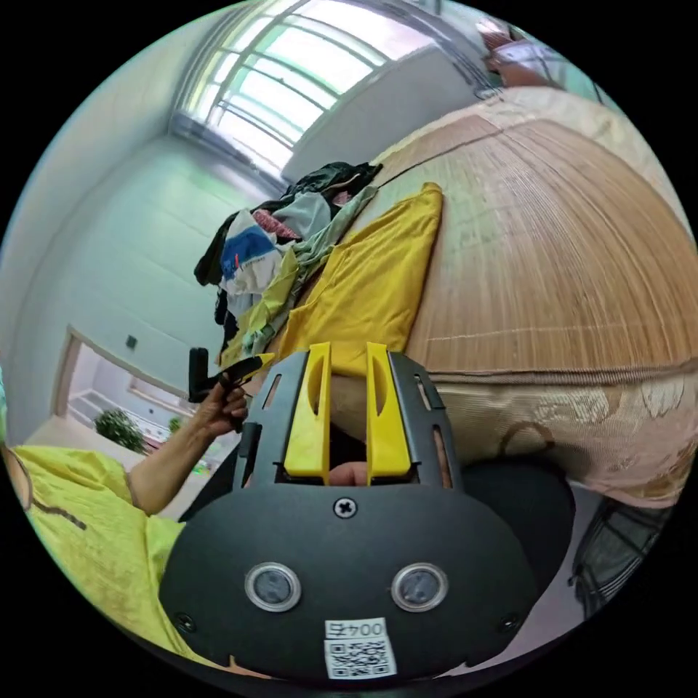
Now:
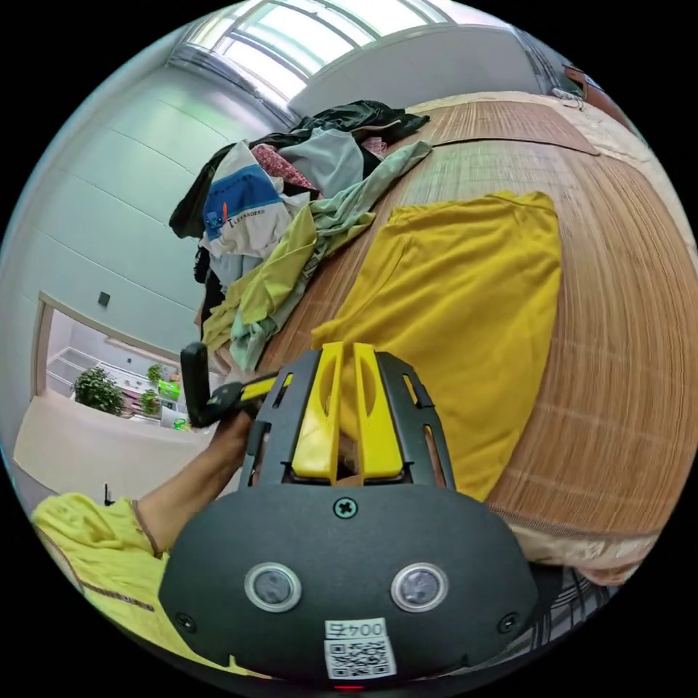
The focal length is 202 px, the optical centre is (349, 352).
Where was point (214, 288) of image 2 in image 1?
[230, 325]
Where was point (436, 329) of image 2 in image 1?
[356, 284]
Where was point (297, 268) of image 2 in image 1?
[286, 289]
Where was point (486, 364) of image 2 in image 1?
[383, 286]
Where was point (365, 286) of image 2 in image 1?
[323, 283]
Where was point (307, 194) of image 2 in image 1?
[293, 241]
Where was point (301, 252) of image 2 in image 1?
[288, 277]
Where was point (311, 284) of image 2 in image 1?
[298, 300]
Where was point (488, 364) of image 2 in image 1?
[383, 286]
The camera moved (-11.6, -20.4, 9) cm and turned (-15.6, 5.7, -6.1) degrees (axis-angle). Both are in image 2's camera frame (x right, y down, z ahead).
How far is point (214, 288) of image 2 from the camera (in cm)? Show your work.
In image 1: (230, 325)
Lens distortion: too large to triangulate
Depth ≈ 84.1 cm
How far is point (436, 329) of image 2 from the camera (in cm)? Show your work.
In image 1: (356, 284)
Lens distortion: small
Corrected for the turn = (356, 284) rotated by (15.6, -5.7, 6.1) degrees = (347, 215)
Shift in y = 215 - 329 = -114 px
Pixels from centre = 215 - 352 = -137 px
Depth = (focal length * move down - pixels from centre * move ahead) / shift = (202 * (-20.4) - (-137) * 9) / (-114) = (-4120.8 - (-1233)) / (-114) = -2887.8 / (-114) = 25.3 cm
